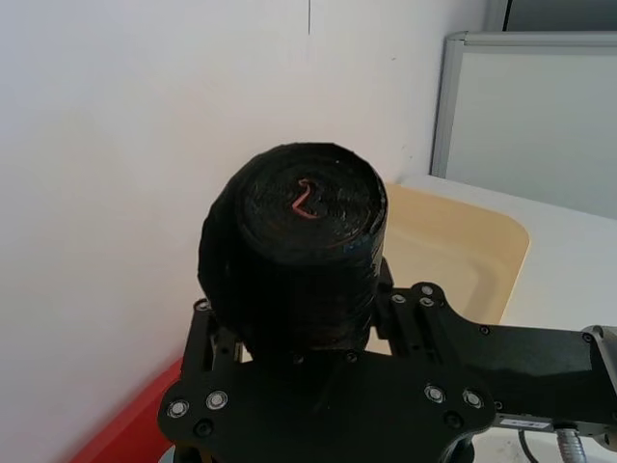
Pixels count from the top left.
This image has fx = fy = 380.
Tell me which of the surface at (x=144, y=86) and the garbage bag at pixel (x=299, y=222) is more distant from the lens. The surface at (x=144, y=86)
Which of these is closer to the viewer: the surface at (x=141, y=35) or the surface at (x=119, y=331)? The surface at (x=141, y=35)
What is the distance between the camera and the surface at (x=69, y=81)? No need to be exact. Around 10 in
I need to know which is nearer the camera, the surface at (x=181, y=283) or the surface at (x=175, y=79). The surface at (x=175, y=79)
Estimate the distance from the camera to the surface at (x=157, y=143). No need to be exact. Around 12 in
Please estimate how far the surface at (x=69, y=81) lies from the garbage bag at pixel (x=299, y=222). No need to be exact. Around 9 in
